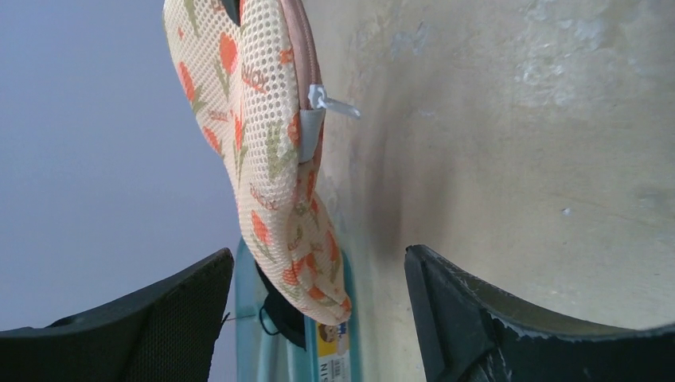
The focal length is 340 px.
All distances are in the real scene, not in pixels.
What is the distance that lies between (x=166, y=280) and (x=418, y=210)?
284 millimetres

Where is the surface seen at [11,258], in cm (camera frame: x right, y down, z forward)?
(-53.4, 10.3, 54.7)

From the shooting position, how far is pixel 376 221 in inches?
16.00

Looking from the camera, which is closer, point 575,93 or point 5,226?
point 575,93

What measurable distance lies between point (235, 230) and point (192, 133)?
221 millimetres

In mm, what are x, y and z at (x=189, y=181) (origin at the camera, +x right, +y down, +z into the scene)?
(-310, -27, 692)

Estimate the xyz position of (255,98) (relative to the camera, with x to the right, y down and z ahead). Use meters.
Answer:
(-0.036, -0.040, 0.141)

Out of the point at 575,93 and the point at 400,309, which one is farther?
the point at 400,309

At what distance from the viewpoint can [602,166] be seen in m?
0.22

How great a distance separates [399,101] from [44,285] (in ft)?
2.13

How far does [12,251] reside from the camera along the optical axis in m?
0.55

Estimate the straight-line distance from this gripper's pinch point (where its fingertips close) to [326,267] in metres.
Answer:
0.11

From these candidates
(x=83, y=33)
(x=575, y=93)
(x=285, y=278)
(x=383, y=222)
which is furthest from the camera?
(x=83, y=33)

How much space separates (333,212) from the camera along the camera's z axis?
1.586ft

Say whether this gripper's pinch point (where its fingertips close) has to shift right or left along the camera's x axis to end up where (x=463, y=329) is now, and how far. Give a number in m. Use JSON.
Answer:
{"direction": "right", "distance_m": 0.038}

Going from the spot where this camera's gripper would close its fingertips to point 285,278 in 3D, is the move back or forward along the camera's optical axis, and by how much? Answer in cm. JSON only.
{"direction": "forward", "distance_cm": 6.7}

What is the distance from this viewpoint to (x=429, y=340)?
113mm

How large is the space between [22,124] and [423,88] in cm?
63.3

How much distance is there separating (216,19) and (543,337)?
0.653ft

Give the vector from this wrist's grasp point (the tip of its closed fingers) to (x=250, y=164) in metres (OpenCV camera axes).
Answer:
(-0.035, -0.039, 0.009)

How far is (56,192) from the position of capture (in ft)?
1.89

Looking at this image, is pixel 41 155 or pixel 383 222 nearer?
pixel 383 222

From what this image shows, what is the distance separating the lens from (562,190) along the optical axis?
0.24 meters

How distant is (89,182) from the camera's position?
1.966 ft

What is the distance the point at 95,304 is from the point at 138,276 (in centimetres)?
7.9

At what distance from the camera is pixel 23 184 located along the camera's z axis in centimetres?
55.1

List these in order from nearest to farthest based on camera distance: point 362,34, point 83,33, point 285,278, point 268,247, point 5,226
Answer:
point 268,247 < point 285,278 < point 362,34 < point 5,226 < point 83,33
